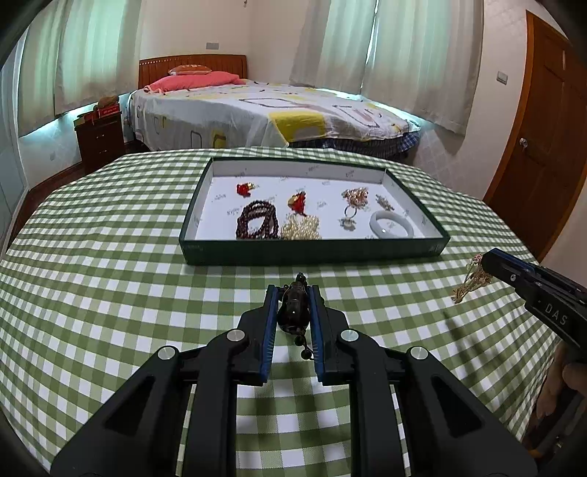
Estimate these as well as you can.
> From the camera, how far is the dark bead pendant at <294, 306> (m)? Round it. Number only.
0.11
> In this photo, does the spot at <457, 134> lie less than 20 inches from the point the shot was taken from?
No.
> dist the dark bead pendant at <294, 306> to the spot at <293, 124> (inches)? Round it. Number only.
23
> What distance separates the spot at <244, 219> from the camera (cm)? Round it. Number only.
26
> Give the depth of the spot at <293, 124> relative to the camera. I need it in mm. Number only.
571
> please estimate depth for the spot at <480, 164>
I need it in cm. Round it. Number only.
117
